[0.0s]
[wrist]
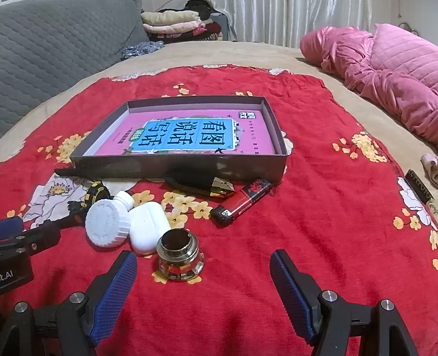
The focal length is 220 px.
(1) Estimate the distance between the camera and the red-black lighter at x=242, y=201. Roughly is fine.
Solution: approx. 9 in
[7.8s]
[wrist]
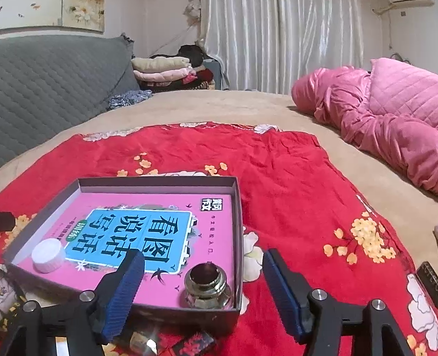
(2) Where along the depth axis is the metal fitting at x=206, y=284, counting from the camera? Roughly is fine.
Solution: approx. 6 in
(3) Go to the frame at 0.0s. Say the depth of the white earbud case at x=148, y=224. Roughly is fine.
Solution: approx. 8 in
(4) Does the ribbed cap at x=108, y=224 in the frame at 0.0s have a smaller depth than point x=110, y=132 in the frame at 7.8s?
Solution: yes
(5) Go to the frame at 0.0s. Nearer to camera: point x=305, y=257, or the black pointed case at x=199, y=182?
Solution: point x=305, y=257
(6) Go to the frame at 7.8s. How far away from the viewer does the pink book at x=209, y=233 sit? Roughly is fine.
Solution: approx. 11 in
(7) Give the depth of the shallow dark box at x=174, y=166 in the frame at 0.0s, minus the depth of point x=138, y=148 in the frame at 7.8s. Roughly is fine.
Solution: -10 in
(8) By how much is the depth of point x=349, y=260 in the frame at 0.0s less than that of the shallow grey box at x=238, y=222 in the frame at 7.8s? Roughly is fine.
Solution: 3 in
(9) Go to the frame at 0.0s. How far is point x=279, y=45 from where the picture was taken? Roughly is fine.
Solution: approx. 92 in
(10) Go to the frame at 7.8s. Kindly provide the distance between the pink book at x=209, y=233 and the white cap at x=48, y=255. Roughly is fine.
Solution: approx. 8 in
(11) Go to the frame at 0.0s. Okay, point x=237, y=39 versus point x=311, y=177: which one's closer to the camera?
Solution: point x=311, y=177
